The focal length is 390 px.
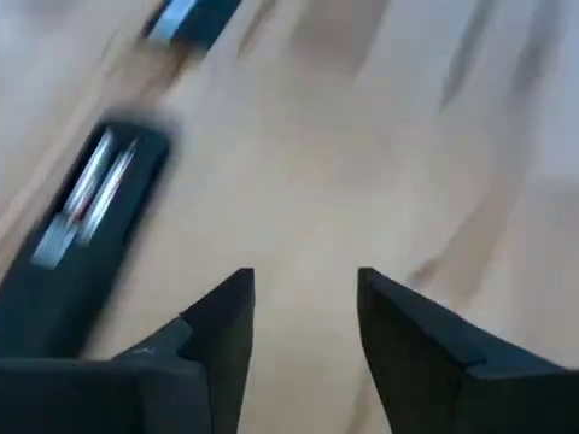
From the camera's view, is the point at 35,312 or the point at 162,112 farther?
the point at 162,112

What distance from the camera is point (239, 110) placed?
0.208 m

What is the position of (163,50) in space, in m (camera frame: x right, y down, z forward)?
(-0.075, -0.099, 0.227)

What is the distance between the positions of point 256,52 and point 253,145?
0.066m

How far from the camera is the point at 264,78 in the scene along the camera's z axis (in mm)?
218

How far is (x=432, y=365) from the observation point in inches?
2.61

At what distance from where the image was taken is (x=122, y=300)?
0.534ft

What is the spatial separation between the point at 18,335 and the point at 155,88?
0.142m

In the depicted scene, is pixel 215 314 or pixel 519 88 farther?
pixel 519 88

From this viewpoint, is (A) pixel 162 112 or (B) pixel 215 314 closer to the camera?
(B) pixel 215 314

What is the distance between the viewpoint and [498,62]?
22.7 cm

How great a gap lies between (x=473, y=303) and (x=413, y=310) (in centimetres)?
10.3

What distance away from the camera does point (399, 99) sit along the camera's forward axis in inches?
8.42

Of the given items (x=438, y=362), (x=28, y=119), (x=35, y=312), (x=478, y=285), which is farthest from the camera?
(x=28, y=119)

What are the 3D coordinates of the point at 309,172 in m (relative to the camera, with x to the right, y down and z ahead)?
(0.009, -0.021, 0.192)

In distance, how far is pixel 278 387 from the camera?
0.150 m

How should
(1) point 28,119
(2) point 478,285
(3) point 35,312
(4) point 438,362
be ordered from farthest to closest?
(1) point 28,119 > (2) point 478,285 > (3) point 35,312 > (4) point 438,362

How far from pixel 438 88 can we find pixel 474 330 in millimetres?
178

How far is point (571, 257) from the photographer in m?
0.177

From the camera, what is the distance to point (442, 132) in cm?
20.5

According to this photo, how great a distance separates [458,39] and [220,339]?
0.775 ft

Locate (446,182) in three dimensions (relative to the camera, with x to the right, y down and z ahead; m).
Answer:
(0.074, -0.016, 0.192)

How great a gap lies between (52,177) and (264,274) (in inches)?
4.70
